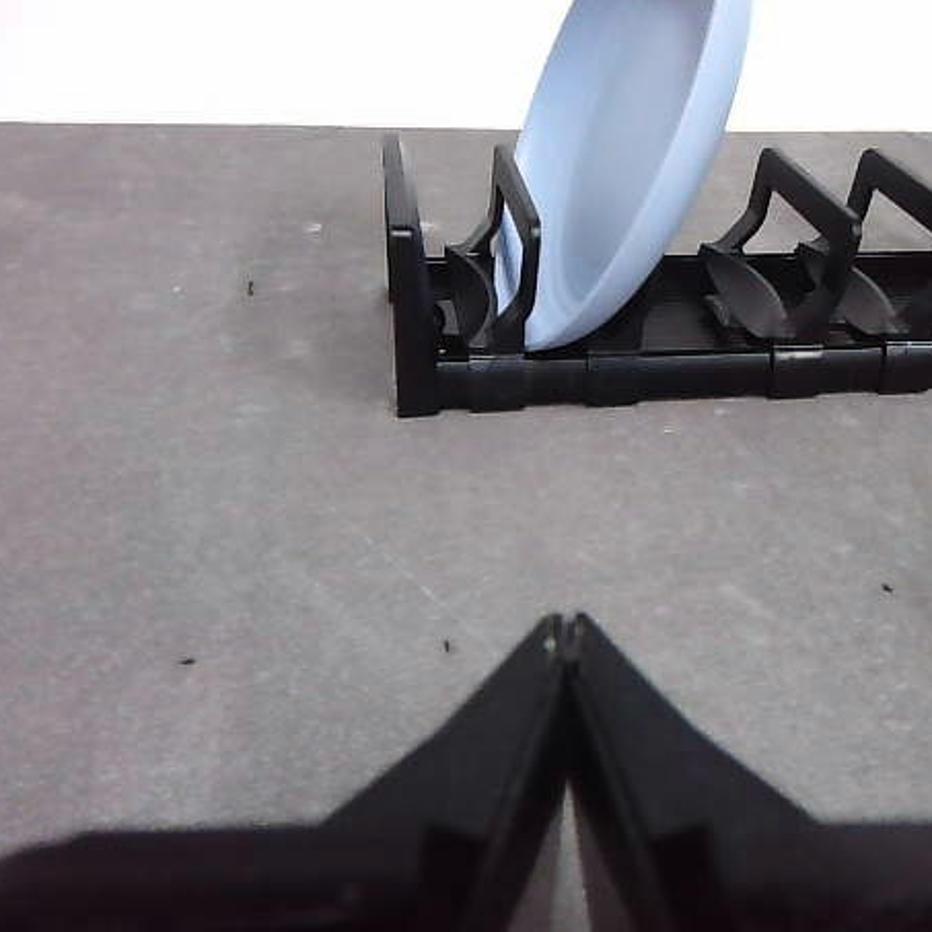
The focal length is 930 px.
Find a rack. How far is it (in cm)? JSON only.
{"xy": [826, 315], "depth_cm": 40.9}
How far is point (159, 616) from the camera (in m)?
0.282
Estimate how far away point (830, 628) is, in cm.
29.8
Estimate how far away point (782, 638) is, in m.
0.292
